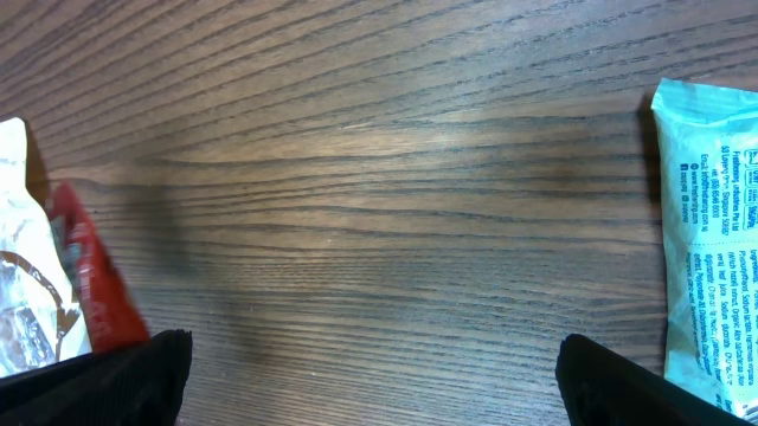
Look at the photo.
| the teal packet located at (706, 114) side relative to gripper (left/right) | Right. |
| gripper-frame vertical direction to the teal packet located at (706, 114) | Up. |
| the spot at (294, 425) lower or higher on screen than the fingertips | Lower. |
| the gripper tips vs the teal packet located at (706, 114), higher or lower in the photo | Lower. |
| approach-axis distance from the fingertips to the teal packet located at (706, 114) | 3.2 centimetres. |
